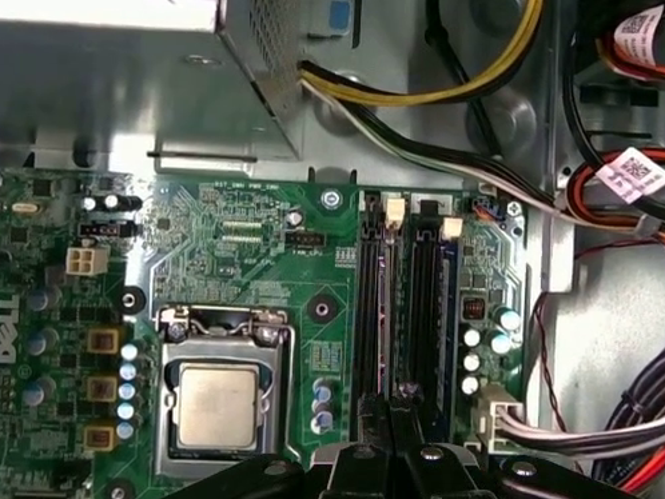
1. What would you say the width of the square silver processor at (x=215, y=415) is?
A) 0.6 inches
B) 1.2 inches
B
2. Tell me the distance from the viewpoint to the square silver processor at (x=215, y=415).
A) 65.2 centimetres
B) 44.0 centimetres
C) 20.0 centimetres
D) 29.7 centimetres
C
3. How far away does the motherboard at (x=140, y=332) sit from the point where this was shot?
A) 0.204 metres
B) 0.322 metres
A
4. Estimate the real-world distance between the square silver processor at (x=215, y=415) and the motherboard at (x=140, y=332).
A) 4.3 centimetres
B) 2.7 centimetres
A
